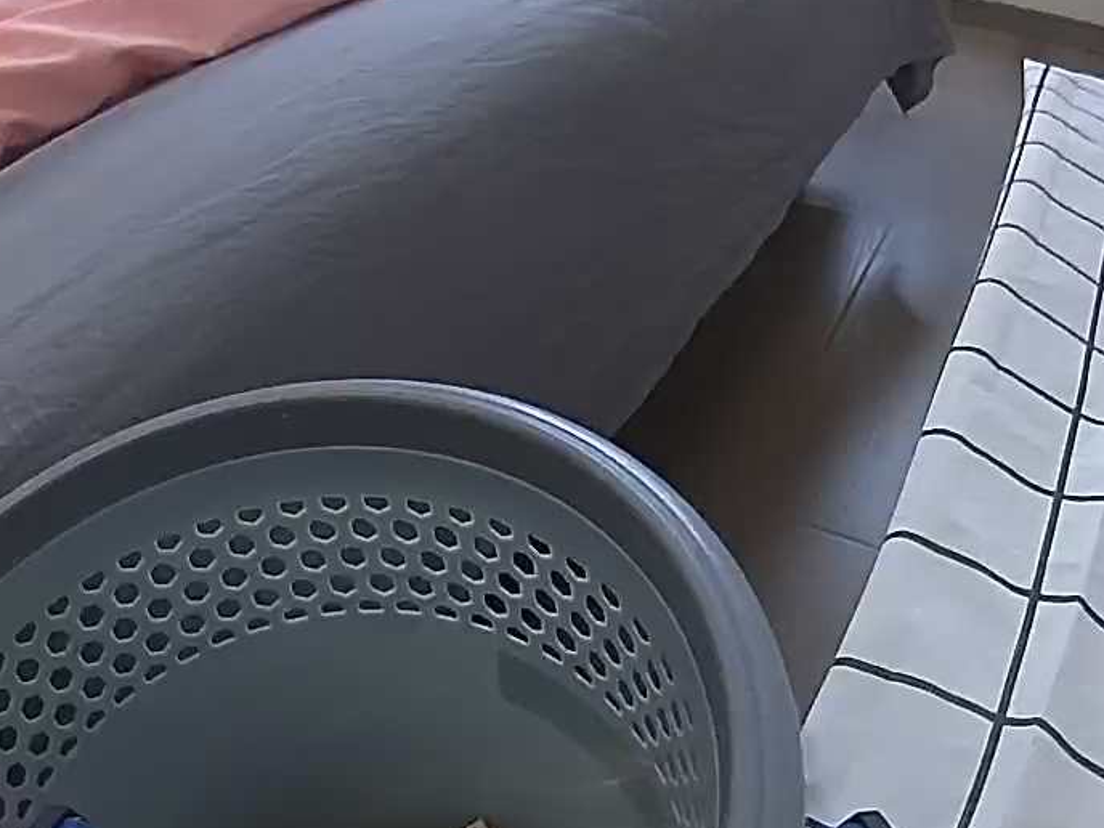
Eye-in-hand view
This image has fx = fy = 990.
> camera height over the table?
It's 0.188m up.
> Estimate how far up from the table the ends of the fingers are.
The drop is 0.066m.
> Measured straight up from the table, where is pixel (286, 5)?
It's 0.016m up.
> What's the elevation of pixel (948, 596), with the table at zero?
It's 0.000m up.
